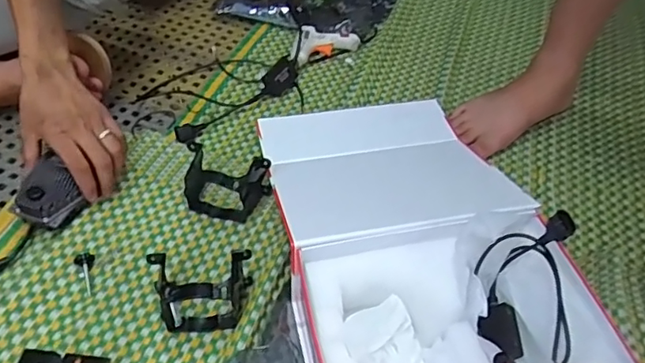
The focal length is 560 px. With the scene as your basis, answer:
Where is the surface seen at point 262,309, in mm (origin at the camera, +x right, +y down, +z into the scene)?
(-67, 144, 623)

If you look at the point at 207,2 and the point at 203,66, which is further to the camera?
the point at 207,2

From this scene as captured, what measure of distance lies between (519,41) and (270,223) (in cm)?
62.2

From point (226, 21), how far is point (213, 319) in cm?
60.4

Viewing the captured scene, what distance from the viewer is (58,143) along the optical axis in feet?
2.146

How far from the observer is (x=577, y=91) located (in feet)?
3.125

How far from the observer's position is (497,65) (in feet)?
3.214

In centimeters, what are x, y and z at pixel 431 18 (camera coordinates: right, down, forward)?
(20.9, -31.1, 105.9)

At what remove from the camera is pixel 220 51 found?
96.2 cm

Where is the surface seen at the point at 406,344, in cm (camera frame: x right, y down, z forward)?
(8.7, 16.9, 57.7)

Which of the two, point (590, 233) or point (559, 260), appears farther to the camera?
point (590, 233)

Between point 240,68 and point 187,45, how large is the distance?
0.390ft

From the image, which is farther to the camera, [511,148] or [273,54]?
[273,54]

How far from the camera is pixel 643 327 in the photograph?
64.8 centimetres

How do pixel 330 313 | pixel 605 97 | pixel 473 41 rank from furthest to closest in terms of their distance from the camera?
pixel 473 41
pixel 605 97
pixel 330 313

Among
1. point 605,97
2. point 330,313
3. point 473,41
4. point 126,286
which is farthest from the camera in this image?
point 473,41

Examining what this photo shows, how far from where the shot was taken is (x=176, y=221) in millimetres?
709

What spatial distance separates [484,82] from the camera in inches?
37.16

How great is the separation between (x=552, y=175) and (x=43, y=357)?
2.242ft

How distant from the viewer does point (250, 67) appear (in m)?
0.935

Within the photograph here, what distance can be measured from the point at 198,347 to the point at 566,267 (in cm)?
39.4

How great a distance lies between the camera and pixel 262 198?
2.456 ft

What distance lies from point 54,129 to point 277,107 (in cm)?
33.5
